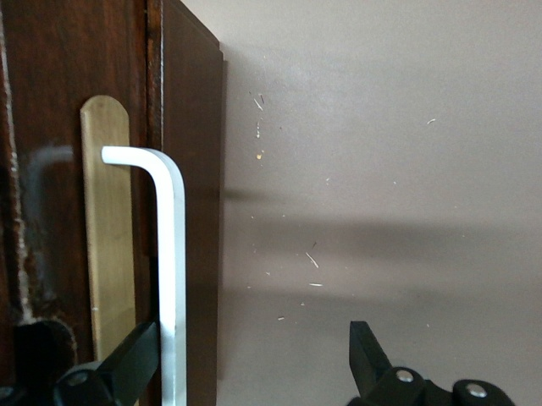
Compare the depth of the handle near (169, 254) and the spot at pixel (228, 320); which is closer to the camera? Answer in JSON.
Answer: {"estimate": "handle near (169, 254)"}
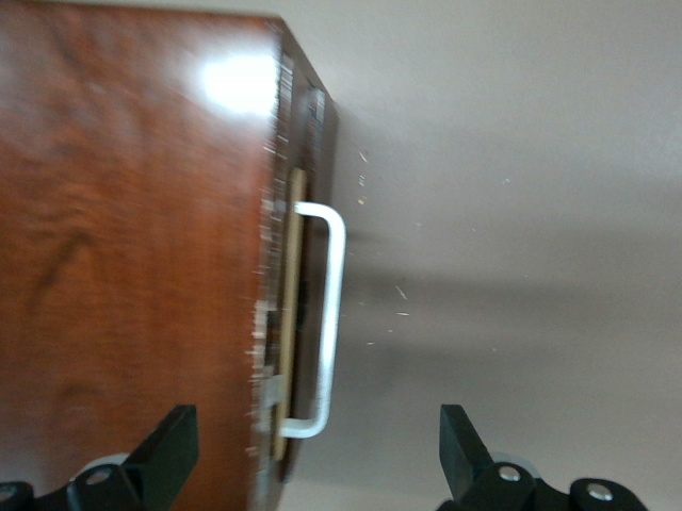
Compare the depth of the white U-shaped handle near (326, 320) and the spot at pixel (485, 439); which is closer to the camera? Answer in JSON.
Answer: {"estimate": "white U-shaped handle near (326, 320)"}
